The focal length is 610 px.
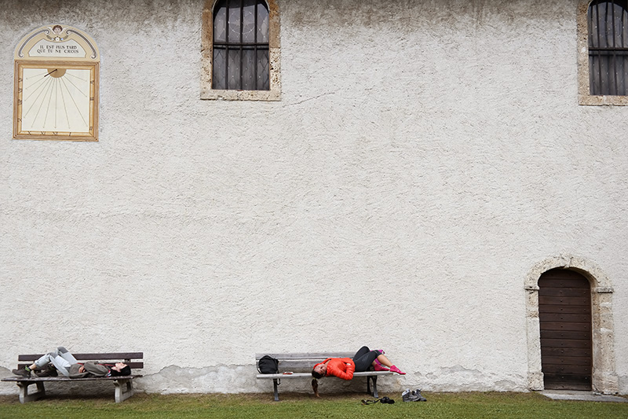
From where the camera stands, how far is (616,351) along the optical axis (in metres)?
8.14

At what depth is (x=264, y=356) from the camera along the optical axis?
7684mm

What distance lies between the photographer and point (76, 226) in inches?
316

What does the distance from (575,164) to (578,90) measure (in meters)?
1.05

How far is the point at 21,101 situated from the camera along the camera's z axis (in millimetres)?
8133

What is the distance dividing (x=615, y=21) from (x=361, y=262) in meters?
5.06

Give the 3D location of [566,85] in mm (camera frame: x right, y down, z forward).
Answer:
(3512, -1726, 8445)

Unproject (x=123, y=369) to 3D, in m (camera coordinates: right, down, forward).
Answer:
(-2.31, 1.94, 7.36)

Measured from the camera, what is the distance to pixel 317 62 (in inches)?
330

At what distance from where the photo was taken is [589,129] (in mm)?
8414

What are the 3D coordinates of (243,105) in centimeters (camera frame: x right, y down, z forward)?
(-96, -142, 829)

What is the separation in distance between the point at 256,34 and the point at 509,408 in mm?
5903

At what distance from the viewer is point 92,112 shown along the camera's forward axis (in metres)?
8.16

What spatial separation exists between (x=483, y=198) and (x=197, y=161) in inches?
155

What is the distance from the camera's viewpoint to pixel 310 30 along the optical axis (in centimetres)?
843

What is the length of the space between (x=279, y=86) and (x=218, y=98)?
2.79ft

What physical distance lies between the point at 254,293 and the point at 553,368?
421 centimetres

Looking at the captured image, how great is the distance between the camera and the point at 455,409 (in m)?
7.10
